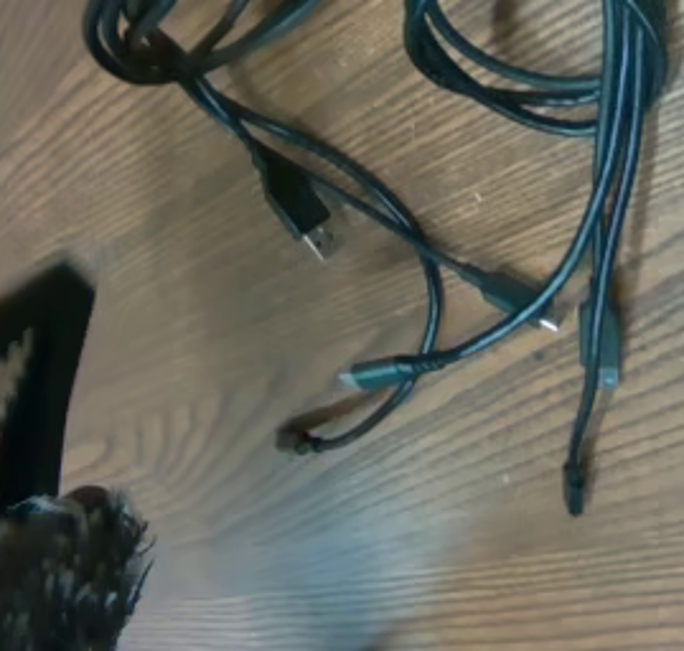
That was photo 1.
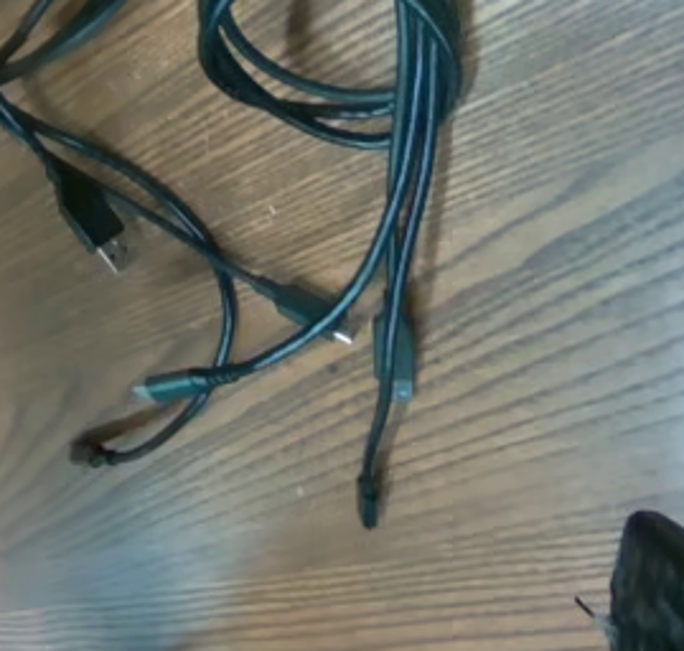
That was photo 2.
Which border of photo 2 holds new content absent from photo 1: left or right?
Right
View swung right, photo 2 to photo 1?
No
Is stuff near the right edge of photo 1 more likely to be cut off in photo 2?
No
